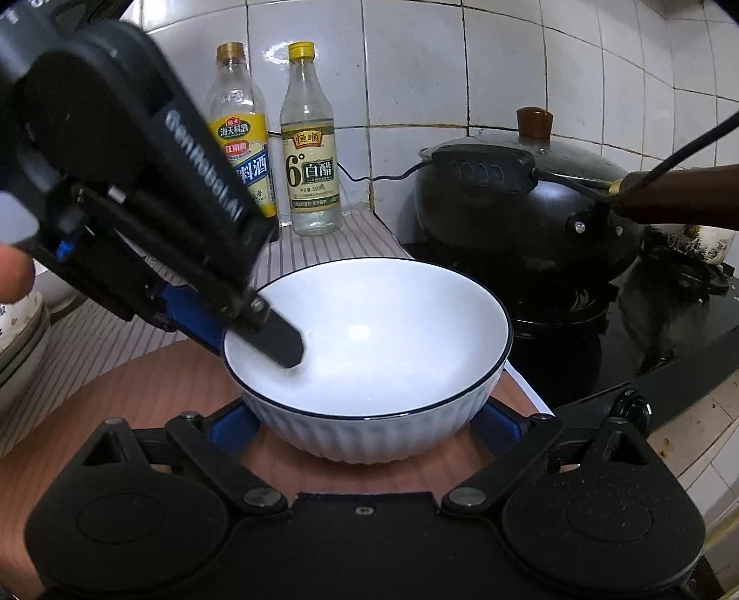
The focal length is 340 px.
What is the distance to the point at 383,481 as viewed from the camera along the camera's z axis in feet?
0.355

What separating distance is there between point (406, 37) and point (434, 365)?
467 millimetres

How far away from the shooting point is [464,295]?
0.149m

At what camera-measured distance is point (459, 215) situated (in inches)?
11.67

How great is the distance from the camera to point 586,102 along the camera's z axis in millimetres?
471

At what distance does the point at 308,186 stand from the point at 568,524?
397 mm

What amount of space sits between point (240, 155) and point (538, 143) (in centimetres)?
32.1

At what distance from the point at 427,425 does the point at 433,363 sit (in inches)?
2.47

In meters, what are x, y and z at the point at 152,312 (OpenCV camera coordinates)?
(-0.091, 0.004, 0.125)

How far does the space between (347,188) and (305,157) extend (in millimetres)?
100

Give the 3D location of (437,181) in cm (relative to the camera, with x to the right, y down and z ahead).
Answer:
(6.4, -11.2, 31.0)

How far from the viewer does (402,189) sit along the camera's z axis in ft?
1.567

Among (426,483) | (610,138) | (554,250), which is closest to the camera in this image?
(426,483)

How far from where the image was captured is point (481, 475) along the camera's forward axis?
62 mm

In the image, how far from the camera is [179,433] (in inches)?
2.92

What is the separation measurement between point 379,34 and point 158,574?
53.9 centimetres

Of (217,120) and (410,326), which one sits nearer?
(410,326)

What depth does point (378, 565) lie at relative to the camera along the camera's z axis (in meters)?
0.040

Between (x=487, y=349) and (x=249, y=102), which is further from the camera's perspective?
(x=249, y=102)

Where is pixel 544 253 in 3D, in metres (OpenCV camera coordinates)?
(0.145, -0.040, 0.263)

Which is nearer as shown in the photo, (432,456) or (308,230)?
(432,456)

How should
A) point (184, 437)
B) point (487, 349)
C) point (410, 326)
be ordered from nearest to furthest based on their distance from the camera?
point (184, 437) → point (487, 349) → point (410, 326)

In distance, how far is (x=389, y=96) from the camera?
0.422 m
